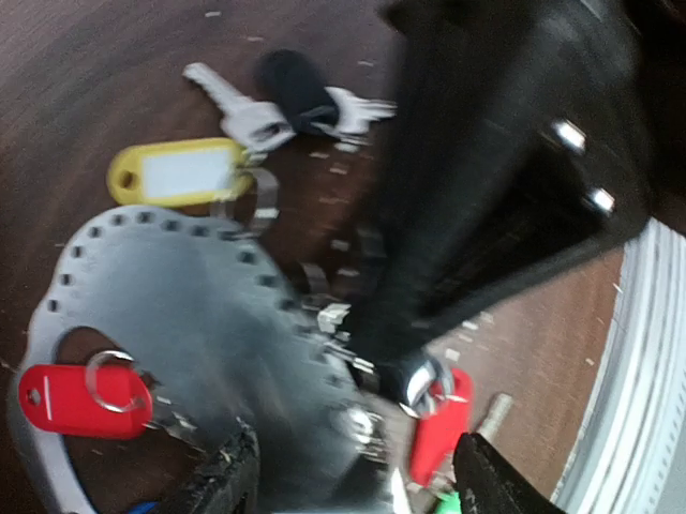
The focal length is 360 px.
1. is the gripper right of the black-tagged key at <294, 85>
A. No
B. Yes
B.
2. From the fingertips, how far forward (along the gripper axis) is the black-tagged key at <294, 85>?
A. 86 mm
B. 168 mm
A.
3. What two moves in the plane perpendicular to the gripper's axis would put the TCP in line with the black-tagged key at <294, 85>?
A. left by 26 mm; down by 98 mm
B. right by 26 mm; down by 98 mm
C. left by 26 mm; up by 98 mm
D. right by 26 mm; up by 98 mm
C.
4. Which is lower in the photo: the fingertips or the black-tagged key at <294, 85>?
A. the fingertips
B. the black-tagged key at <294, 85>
A.
